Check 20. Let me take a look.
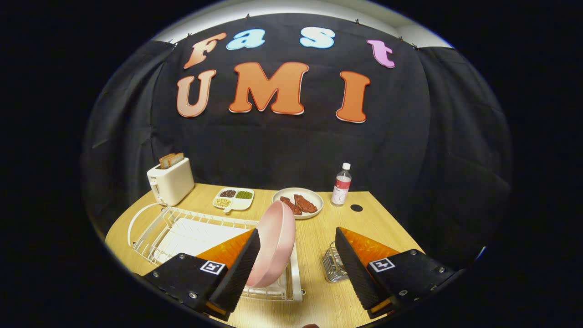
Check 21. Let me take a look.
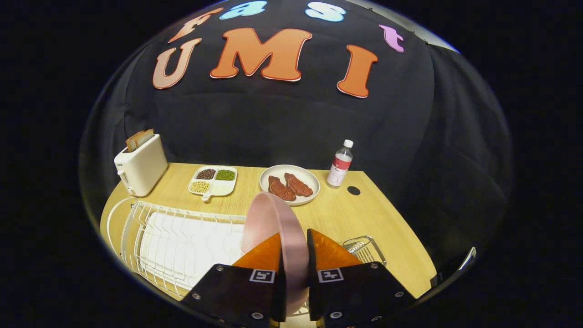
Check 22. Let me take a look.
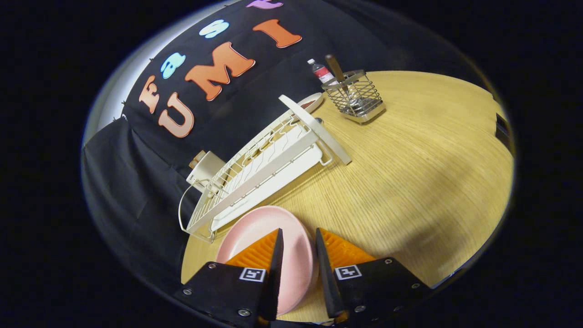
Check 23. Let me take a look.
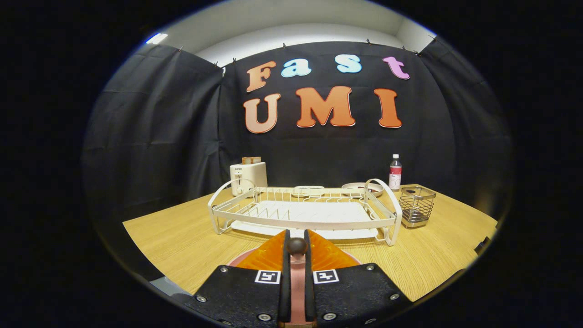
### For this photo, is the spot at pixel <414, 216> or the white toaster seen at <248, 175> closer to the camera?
The spot at pixel <414, 216>, by the look of it.

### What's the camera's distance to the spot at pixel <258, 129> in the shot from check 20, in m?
It's roughly 0.639 meters from the lens.

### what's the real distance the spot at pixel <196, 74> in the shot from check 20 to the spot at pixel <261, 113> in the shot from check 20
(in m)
0.508 meters

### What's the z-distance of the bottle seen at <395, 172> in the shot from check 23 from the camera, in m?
The bottle seen at <395, 172> in the shot from check 23 sits about 0.563 meters away.

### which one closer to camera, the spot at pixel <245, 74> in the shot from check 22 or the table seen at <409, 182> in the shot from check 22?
I'd say the table seen at <409, 182> in the shot from check 22.

